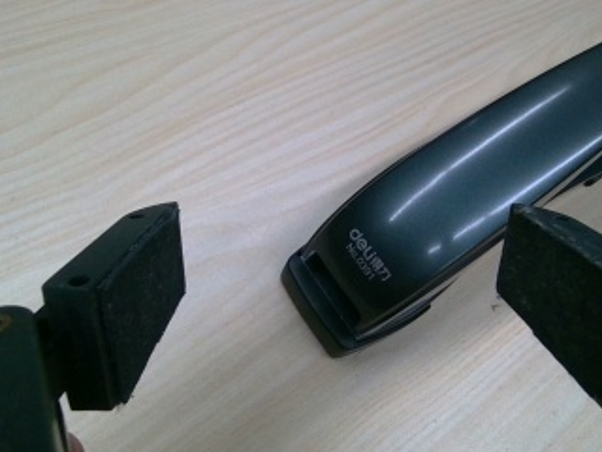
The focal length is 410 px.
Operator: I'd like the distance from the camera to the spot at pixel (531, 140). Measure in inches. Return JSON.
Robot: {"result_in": 5.5}
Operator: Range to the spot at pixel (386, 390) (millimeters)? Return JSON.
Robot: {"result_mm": 165}
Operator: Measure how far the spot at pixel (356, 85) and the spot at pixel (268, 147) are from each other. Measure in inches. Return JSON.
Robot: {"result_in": 2.8}
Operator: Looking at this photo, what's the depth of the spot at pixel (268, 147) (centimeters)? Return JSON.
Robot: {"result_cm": 21.1}
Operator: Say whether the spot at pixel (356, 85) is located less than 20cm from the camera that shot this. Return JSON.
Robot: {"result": false}
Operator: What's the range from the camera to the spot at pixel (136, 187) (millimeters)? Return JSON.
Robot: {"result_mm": 192}
